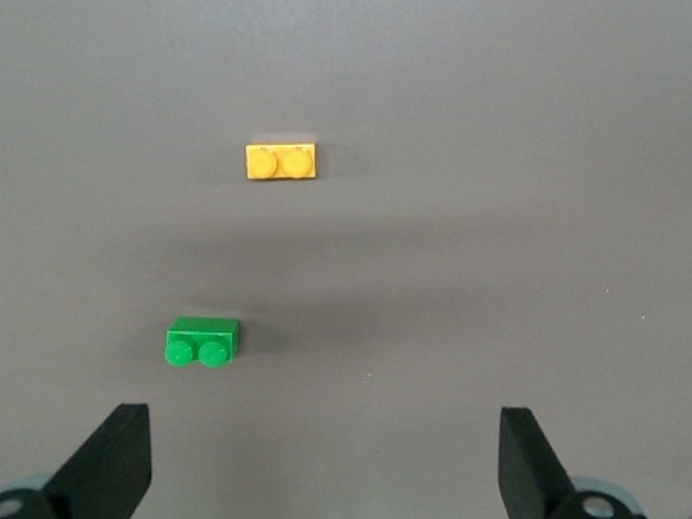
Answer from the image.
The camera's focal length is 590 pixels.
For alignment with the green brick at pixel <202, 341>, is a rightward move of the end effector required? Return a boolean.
False
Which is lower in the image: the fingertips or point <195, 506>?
Point <195, 506>.
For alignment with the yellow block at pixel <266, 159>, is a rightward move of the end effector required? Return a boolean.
False
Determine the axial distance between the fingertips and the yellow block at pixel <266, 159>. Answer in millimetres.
380mm.
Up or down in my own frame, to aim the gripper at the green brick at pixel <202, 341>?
Down.
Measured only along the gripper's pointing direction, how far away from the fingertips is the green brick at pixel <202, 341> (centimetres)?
39.8cm.
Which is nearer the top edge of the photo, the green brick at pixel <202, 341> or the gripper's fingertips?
The green brick at pixel <202, 341>.
